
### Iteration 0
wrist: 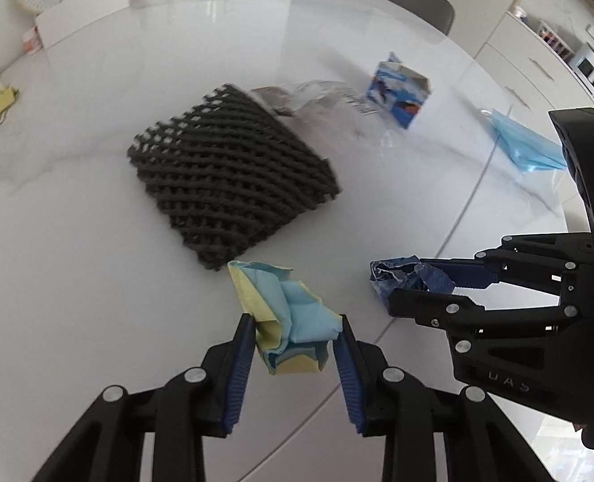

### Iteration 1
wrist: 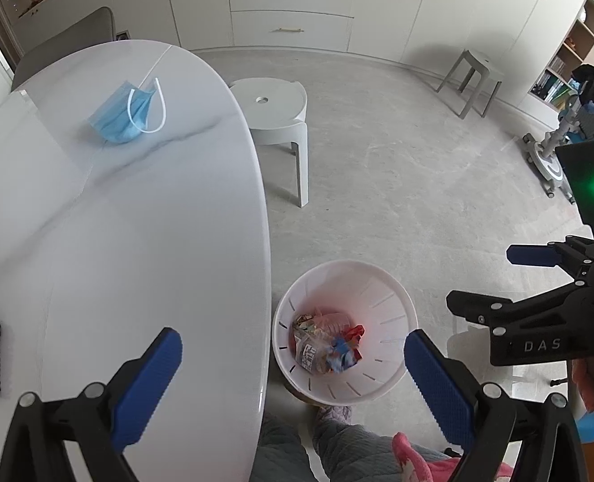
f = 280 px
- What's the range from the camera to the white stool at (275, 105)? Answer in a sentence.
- The white stool at (275, 105) appears at a camera distance of 0.751 meters.
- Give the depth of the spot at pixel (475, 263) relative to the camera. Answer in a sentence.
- Seen from the camera, the spot at pixel (475, 263) lies at a depth of 1.052 meters.
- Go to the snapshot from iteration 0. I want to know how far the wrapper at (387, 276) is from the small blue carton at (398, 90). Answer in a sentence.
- The distance separating the wrapper at (387, 276) and the small blue carton at (398, 90) is roughly 0.187 meters.
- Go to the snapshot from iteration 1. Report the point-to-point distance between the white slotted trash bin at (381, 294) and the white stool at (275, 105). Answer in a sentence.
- The distance separating the white slotted trash bin at (381, 294) and the white stool at (275, 105) is roughly 0.604 meters.
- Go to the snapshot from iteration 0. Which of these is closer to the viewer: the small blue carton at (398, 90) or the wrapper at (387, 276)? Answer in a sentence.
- Looking at the small blue carton at (398, 90) and the wrapper at (387, 276), what sits nearer the lens is the wrapper.
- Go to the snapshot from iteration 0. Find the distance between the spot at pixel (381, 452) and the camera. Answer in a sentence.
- The camera sees the spot at pixel (381, 452) at a depth of 0.134 meters.
